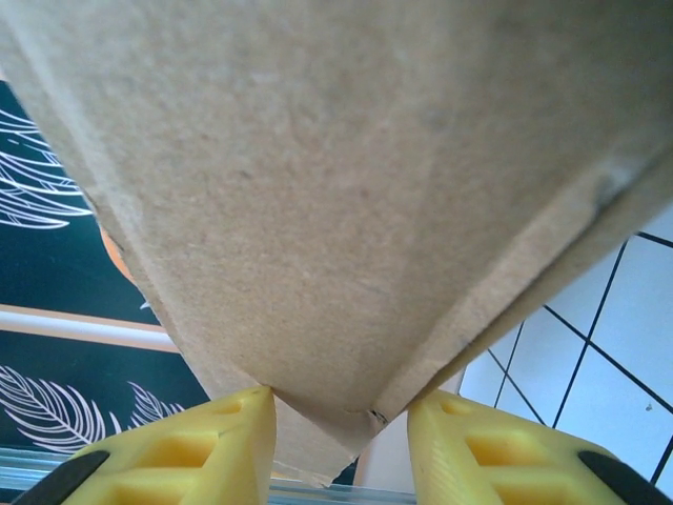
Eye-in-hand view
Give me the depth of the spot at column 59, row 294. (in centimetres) Approximately 59.5 centimetres.
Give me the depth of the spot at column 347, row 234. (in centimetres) Approximately 5.5 centimetres.
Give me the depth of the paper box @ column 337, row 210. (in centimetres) Approximately 5.3 centimetres.
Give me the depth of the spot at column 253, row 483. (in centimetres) Approximately 7.4 centimetres.
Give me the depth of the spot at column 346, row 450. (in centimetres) Approximately 12.5 centimetres.
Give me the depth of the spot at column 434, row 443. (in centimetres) Approximately 7.2 centimetres.
